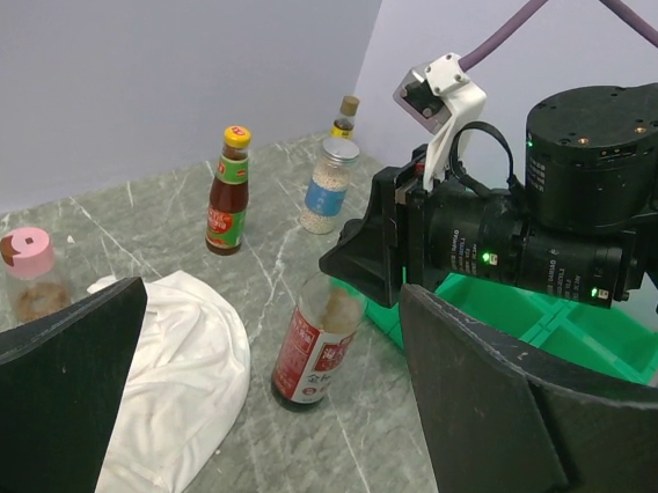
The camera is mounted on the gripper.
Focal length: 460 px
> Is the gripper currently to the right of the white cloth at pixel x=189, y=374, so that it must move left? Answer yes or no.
Yes.
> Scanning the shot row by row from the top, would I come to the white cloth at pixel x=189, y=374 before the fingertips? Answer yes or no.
No.
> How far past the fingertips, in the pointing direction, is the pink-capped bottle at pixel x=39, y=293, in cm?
19
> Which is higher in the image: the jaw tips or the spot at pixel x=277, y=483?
The jaw tips.
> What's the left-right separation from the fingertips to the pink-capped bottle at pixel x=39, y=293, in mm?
left by 274
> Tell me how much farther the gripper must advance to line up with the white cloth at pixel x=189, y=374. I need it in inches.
5
